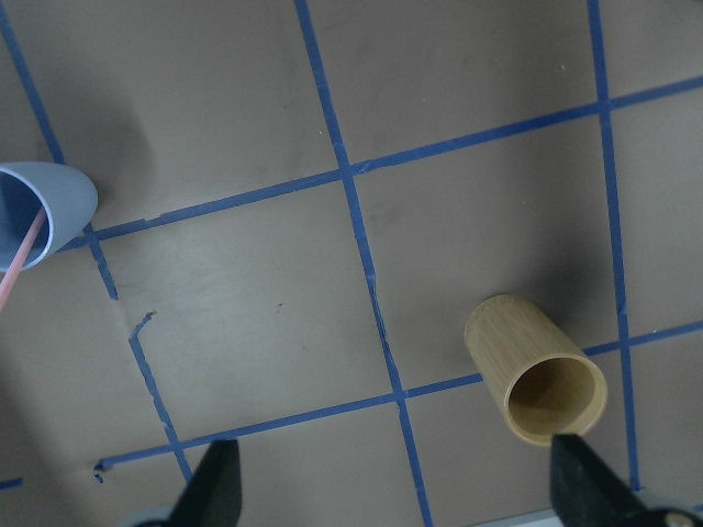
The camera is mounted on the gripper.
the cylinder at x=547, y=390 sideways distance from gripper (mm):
164 right
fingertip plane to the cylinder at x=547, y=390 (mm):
298
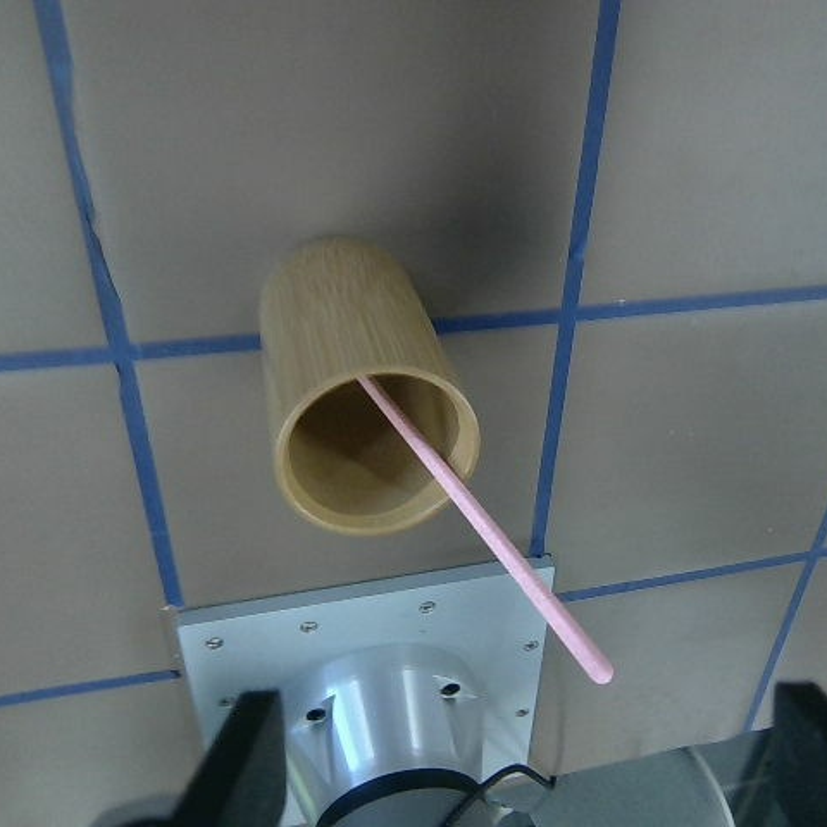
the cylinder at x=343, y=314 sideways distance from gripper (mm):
62 left
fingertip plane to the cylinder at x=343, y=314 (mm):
179
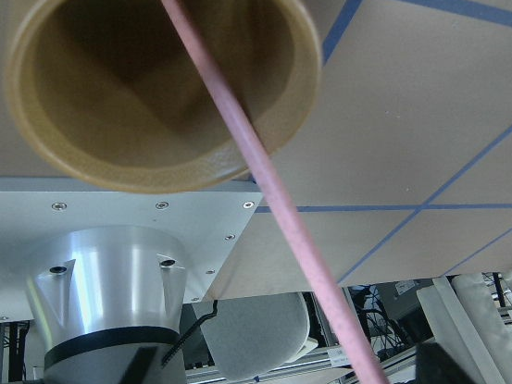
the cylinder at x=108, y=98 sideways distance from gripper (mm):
64 left
